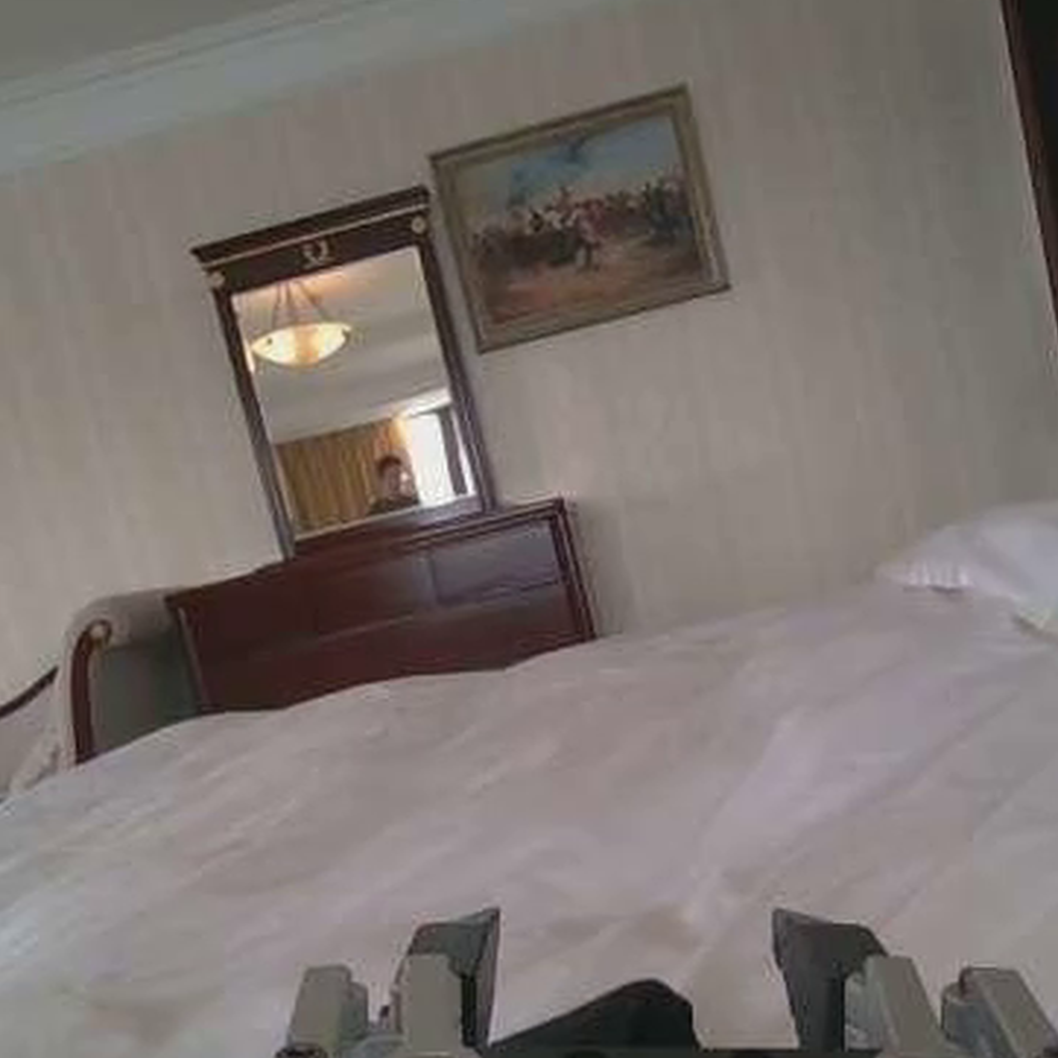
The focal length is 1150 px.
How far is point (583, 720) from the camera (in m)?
0.986
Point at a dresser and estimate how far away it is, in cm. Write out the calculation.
Pixel: (466, 591)
Edge pixels: (182, 642), (579, 571)
Span in the image = sqrt((579 - 182)**2 + (642 - 571)**2) = 403 px
Real span ~ 115.3 cm
Depth = focal length * real span / span in the image = 1150 * 115.3 / 403 = 329.0 cm
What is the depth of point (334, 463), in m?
3.609
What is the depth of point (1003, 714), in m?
0.678
